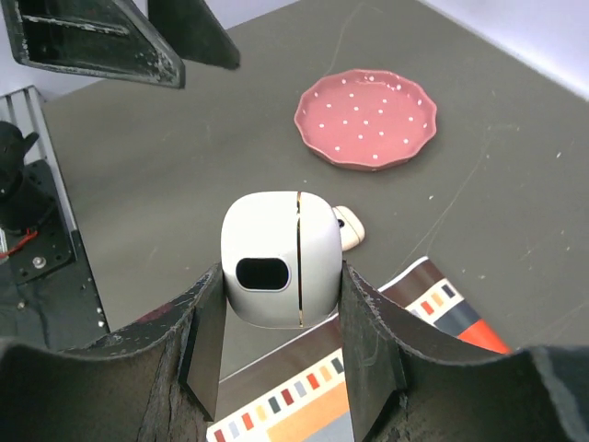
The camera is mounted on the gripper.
Along the viewing direction, how far away is the point at column 519, row 273? A rough figure will do. Reply in plain English.
Answer: The depth is 39cm.
closer to camera: the point at column 161, row 76 or the point at column 117, row 306? Reply in plain English.
Answer: The point at column 161, row 76, by the look of it.
Camera distance of the point at column 479, row 63? A rough figure will do. Reply in plain English.
Answer: Roughly 58cm.
is the point at column 588, row 162 closer than 29cm to the camera
(Y/N)
Answer: N.
distance from camera to the point at column 547, row 127? A rough figure will do. Reply in plain English.
Answer: I'd say 50cm.
how far away is the point at column 363, row 167 from the camera in this shot
A rough figure will do. Reply in plain English.
Answer: I'd say 46cm.
